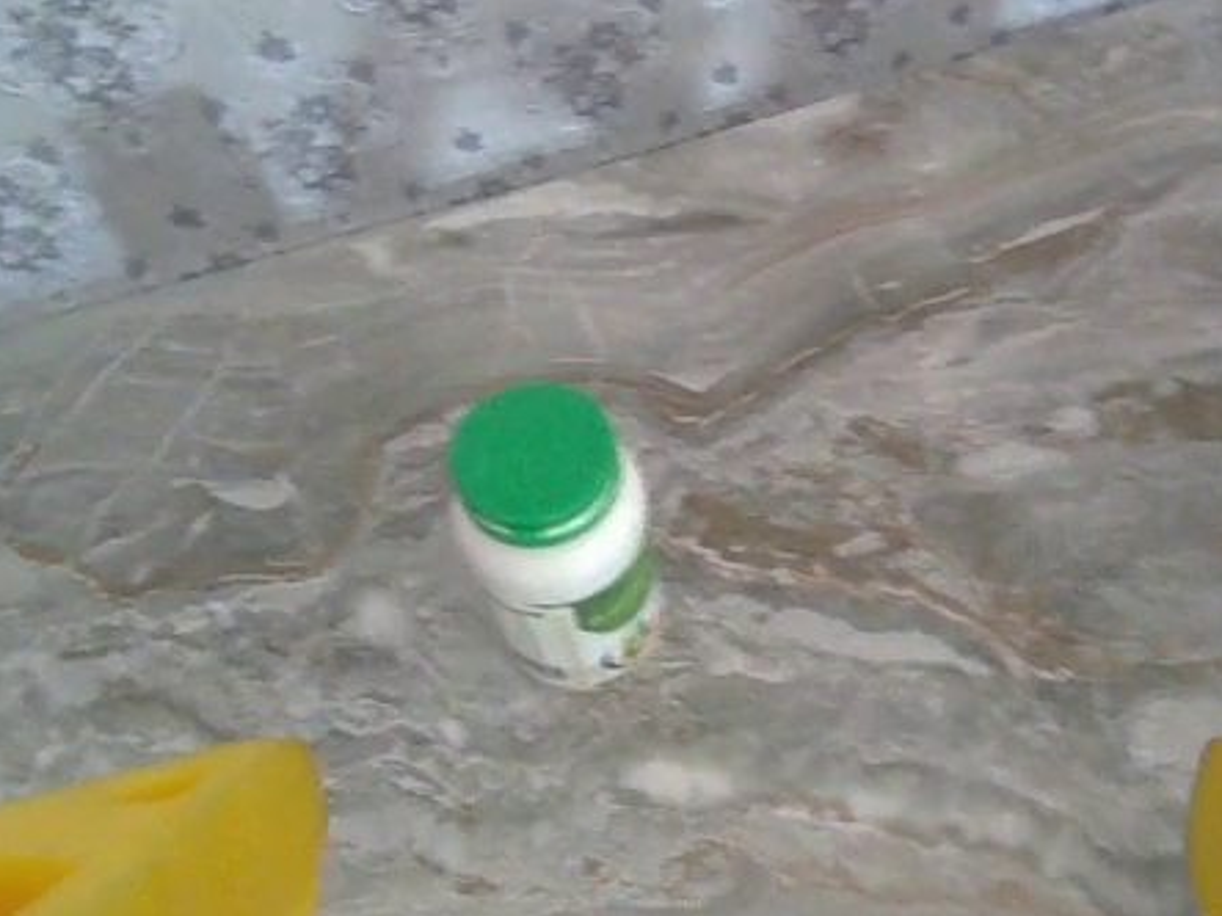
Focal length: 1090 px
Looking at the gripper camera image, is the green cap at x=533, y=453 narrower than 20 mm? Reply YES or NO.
NO.

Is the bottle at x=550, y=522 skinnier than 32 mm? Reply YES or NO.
NO.

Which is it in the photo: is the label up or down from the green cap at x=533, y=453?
Down.

